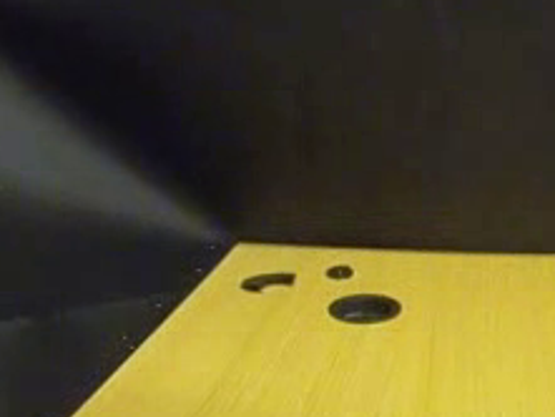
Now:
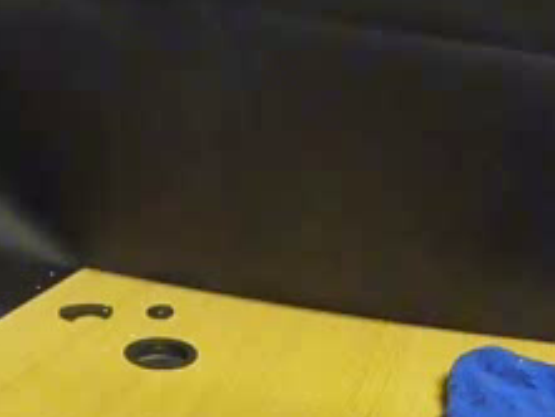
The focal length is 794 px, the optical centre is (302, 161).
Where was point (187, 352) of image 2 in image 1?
[388, 304]
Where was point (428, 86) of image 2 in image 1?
out of view
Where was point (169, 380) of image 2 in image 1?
[386, 331]
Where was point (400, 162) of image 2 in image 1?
out of view
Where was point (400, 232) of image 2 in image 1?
out of view
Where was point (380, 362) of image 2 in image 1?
out of view
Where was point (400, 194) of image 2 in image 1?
out of view
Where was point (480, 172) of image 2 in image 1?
out of view
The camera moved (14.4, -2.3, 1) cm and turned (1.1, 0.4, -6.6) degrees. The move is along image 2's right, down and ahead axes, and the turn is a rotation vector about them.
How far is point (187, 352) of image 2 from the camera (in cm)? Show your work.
In image 1: (388, 304)
Lens distortion: too large to triangulate
Depth by eye ~ 59.2 cm
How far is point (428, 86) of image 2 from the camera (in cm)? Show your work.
In image 1: out of view, so can't triangulate
Depth by eye ~ 54.5 cm
